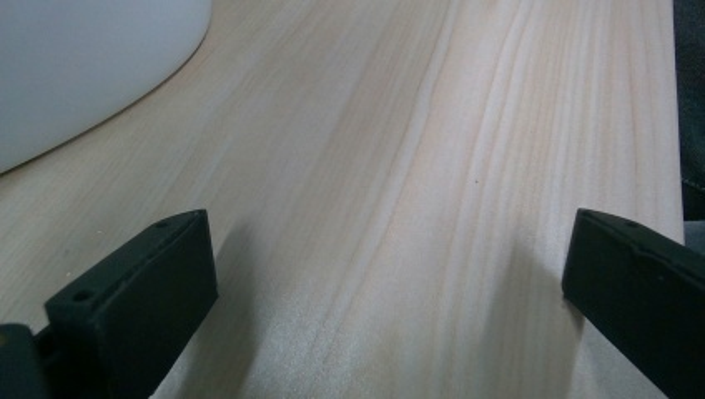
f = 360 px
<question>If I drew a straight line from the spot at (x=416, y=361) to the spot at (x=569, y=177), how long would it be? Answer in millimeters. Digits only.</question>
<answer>76</answer>
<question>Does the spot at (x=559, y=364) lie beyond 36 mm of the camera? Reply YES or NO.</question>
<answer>YES</answer>
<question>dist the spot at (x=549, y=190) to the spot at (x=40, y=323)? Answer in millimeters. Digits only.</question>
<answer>144</answer>
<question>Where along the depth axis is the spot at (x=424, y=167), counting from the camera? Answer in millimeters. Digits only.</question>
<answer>115</answer>
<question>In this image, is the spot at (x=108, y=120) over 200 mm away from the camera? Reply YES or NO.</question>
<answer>NO</answer>
